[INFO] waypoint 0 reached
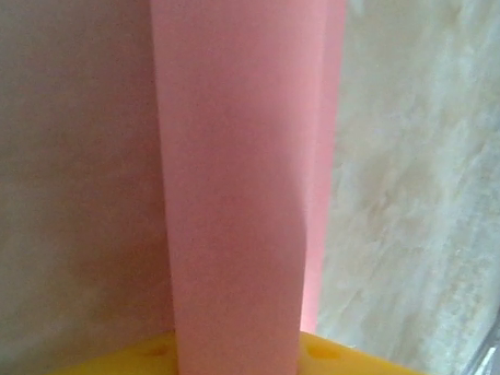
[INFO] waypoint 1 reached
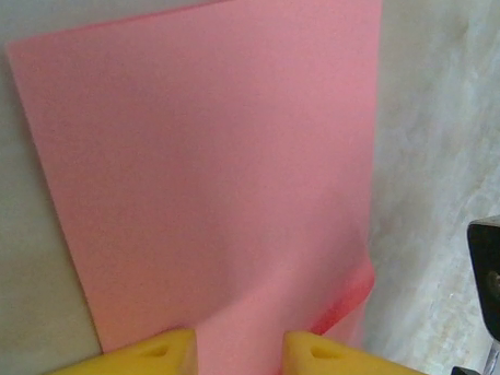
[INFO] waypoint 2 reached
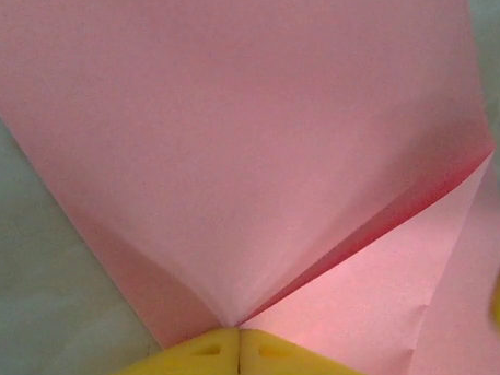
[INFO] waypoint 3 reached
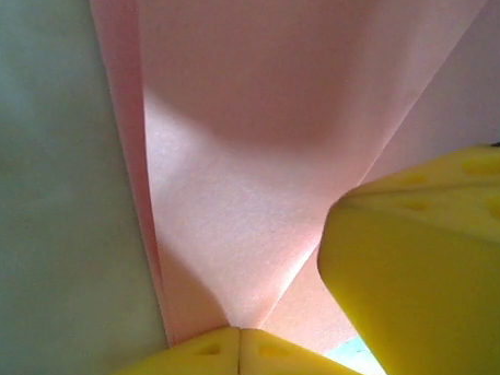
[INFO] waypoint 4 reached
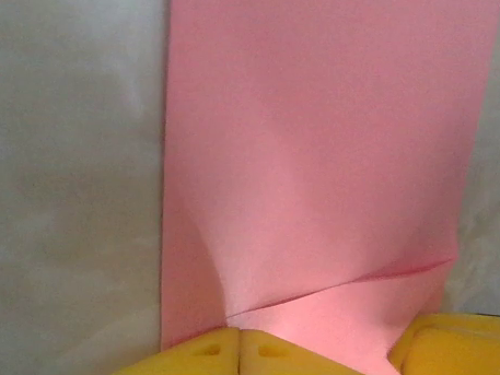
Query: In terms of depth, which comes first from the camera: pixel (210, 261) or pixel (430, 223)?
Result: pixel (210, 261)
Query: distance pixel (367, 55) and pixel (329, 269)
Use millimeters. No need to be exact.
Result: 50
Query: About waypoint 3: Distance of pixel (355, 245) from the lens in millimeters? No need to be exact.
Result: 69
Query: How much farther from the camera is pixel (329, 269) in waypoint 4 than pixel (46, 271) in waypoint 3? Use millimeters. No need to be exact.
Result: 40
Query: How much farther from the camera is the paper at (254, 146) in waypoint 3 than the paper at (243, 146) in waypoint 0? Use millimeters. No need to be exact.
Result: 24
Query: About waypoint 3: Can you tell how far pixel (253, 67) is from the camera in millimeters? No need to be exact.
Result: 71
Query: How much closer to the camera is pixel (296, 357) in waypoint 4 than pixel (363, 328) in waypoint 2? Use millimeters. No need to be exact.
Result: 35
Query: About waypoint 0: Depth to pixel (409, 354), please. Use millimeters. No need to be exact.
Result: 281
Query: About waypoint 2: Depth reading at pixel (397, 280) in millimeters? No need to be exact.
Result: 113
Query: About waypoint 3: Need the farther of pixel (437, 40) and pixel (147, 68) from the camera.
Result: pixel (437, 40)
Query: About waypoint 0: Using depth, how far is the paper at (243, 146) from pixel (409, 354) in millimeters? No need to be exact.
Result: 275
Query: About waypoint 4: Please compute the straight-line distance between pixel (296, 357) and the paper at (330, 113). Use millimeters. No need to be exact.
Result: 49
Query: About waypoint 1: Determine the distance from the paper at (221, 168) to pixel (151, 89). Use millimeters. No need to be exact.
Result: 23
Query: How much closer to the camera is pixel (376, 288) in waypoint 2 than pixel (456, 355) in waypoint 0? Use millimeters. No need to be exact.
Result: 310
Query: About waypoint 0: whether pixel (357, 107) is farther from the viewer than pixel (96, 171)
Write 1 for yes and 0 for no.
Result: 1
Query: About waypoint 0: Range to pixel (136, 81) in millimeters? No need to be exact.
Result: 79
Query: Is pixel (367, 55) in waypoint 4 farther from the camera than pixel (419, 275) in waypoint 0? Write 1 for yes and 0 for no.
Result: 0
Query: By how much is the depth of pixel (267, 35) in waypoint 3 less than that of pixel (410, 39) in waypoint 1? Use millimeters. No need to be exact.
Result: 67
